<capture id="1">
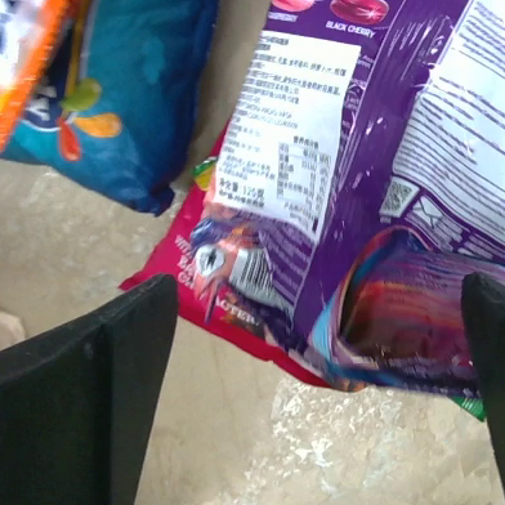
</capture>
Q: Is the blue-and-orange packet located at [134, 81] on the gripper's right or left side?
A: Left.
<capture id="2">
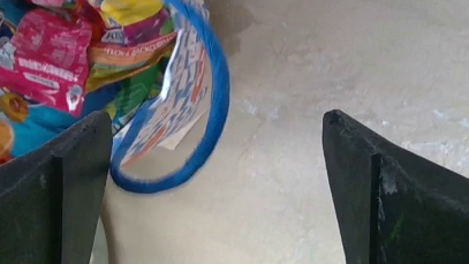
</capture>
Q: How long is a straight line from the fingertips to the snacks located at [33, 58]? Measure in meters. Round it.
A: 0.25 meters.
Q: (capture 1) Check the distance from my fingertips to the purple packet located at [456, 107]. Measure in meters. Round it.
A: 0.06 meters.
